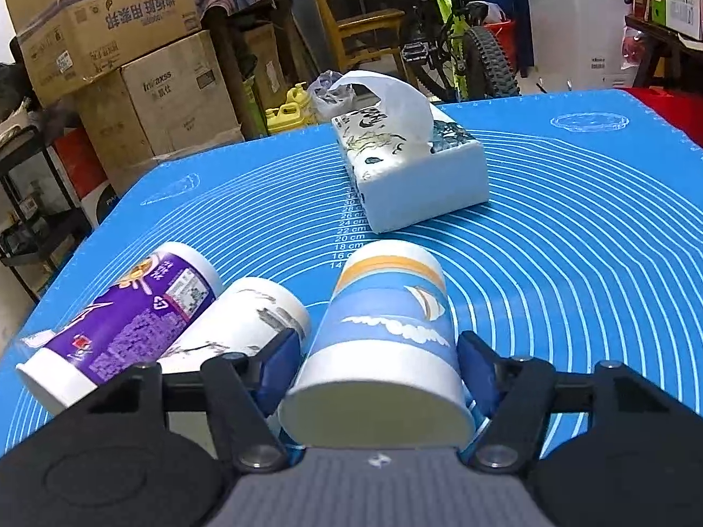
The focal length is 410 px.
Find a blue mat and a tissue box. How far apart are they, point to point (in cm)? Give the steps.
Blue mat: pixel (597, 295), depth ≈ 19.7 cm
Tissue box: pixel (413, 165), depth ≈ 25.5 cm
Gap in the image plane ≈ 12.5 cm
Depth gap = 25.5 - 19.7 = 5.8 cm
Straight-line distance = sqrt(gap in the image plane^2 + depth gap^2) = sqrt(12.5^2 + 5.8^2) = 13.8 cm
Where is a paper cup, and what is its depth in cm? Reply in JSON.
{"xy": [386, 338], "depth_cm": 11.2}
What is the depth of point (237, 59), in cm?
119.2
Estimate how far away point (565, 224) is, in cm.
25.0
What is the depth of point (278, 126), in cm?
140.3
